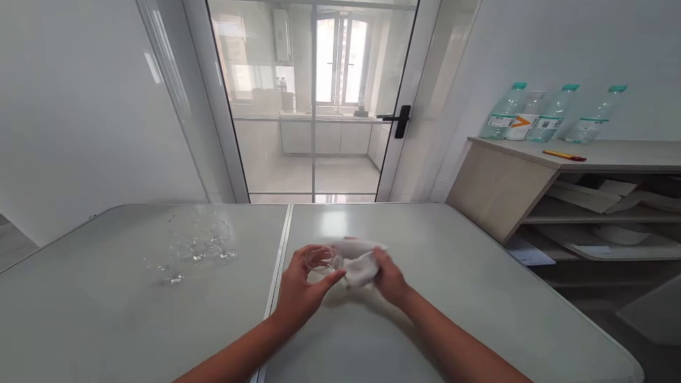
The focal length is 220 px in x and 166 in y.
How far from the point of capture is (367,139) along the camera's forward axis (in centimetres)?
298.7

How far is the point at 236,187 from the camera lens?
1052 millimetres

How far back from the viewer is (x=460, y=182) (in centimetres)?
82.6

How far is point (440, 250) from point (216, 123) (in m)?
1.058

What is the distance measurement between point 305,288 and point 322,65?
3.437m

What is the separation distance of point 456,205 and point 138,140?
1.987 metres

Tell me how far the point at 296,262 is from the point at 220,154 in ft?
2.652

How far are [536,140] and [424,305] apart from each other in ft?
2.547

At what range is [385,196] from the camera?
1.162 metres

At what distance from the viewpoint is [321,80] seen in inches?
110.34

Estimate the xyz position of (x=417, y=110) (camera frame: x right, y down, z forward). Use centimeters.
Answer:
(31.2, -43.9, 87.4)

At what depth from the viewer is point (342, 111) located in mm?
2975

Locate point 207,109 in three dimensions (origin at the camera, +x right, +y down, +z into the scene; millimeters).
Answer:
(-520, -425, 794)

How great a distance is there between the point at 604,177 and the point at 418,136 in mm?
598

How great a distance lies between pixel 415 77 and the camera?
2.613 feet

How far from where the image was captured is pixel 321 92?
293.4 centimetres

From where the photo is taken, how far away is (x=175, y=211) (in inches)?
27.81

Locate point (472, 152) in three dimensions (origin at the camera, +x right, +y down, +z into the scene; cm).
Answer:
(45.5, -17.8, 76.5)
